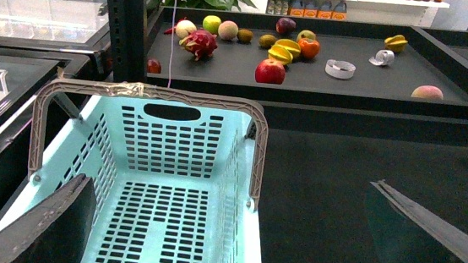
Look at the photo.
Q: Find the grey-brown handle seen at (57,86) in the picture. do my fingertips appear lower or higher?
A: In the picture, the fingertips appear lower than the grey-brown handle seen at (57,86).
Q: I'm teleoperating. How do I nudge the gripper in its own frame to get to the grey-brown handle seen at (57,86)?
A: Go 181 millimeters to the left, 97 millimeters down and 308 millimeters forward.
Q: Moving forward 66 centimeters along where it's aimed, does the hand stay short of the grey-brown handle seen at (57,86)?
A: No
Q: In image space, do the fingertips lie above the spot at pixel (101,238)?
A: Yes.
